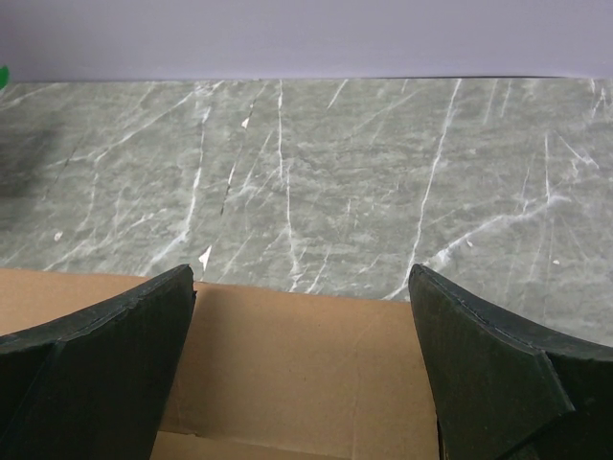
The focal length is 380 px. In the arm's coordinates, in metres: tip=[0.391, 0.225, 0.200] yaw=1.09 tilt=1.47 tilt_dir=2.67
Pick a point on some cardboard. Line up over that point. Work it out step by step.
Cardboard: at (288, 376)
Going straight down, the gripper lands at: (335, 379)
Gap right in the image ≈ -0.004 m
Gap up in the image ≈ -0.037 m
Image right, in the arm's axes = (cos(yaw), sin(yaw)) = (cos(1.09), sin(1.09)) = (0.462, 0.887)
Image up, in the arm's axes = (-sin(yaw), cos(yaw)) = (-0.887, 0.462)
Move = gap right × image right + gap up × image up = -0.004 × (0.462, 0.887) + (-0.037) × (-0.887, 0.462) = (0.031, -0.021) m
New position = tip + move = (0.391, 0.225) + (0.031, -0.021) = (0.422, 0.204) m
Distance to move = √(0.031² + (-0.021)²) = 0.037 m
Lined up to begin with (within 0.02 m)? 0.037 ≥ 0.02, so no
